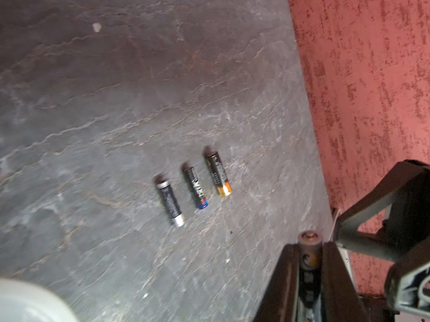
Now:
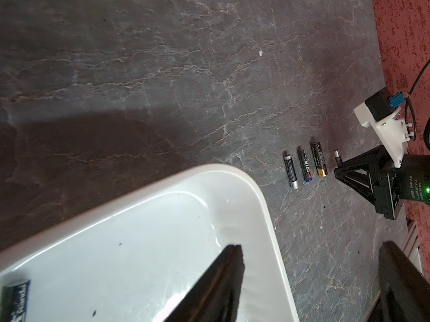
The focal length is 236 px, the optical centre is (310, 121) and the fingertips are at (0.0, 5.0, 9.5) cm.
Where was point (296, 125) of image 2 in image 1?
[178, 134]
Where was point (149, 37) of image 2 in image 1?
out of view
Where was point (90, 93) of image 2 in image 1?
out of view
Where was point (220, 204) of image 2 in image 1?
out of view
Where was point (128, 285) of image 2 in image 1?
out of view
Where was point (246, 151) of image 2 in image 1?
[71, 194]
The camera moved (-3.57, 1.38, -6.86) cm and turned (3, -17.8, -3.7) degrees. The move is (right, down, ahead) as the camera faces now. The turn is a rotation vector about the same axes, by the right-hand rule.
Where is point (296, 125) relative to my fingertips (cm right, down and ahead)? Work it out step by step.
In image 1: (178, 134)
Lens distortion: small
Without the rotation = (178, 134) rotated by (-3, 17.8, 3.7) degrees = (261, 139)
Disparity in x = 261 - 296 = -35 px
Pixels from centre = 261 - 310 = -49 px
Depth = (focal length × move right - pixels from centre × move ahead) / disparity = (236 × (-3.57) - (-49) × (-6.86)) / (-35) = (-842.52 - 336.14) / (-35) = -1178.66 / (-35) = 33.7 cm
Right of the camera = (x - centre x) × depth / focal length = (296 - 310) × 33.7 / 236 = -2.0 cm
Down from the camera = (y - centre y) × depth / focal length = (125 - 121) × 33.7 / 236 = 0.6 cm
Offset = (right, down, depth) - fingertips = (-2.0, 0.6, 33.7) - (0.0, 5.0, 9.5) = (-2.0, -4.4, 24.2) cm
Would closing now pinch that exact spot? no
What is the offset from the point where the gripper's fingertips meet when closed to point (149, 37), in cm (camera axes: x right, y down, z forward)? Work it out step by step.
In image 1: out of view, so can't triangulate
Depth ≈ 19.8 cm
Right of the camera ≈ -13.6 cm
Down from the camera ≈ -6.6 cm
Offset = (right, down, depth) - fingertips = (-13.6, -6.6, 19.8) - (0.0, 5.0, 9.5) = (-13.6, -11.6, 10.3) cm
Would closing now pinch that exact spot? no
